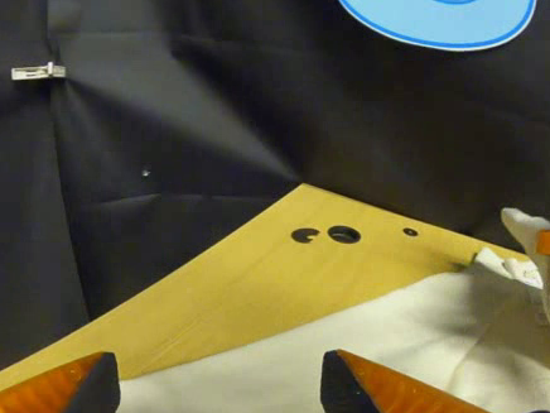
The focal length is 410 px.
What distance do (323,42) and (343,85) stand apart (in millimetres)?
82

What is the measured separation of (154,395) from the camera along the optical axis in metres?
0.314

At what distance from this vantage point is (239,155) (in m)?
0.749

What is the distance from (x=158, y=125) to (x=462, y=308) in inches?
23.97

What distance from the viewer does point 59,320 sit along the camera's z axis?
0.749 meters

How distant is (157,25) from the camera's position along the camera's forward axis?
64.6cm

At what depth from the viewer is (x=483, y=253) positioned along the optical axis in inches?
23.38

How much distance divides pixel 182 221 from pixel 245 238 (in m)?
0.238

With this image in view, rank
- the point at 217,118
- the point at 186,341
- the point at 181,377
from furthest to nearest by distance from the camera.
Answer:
the point at 217,118 → the point at 186,341 → the point at 181,377

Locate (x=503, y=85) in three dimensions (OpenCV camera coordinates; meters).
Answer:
(0.327, -0.182, 0.477)

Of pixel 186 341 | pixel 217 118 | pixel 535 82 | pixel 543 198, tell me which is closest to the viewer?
pixel 186 341

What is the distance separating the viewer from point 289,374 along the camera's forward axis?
0.364 meters

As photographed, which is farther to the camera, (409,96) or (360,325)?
(409,96)

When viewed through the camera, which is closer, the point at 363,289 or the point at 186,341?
the point at 186,341

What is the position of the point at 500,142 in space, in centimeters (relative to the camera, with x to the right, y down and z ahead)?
(34.0, -10.1, 53.1)

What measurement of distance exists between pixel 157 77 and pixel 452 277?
2.046ft

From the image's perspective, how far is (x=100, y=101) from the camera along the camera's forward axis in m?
0.660

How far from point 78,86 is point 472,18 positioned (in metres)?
0.656

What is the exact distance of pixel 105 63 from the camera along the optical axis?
2.099 feet

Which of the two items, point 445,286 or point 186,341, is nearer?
point 186,341

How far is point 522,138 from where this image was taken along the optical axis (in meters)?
0.508

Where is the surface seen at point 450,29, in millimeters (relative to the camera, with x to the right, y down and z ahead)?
(244, -258, 455)

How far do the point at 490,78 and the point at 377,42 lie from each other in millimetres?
174
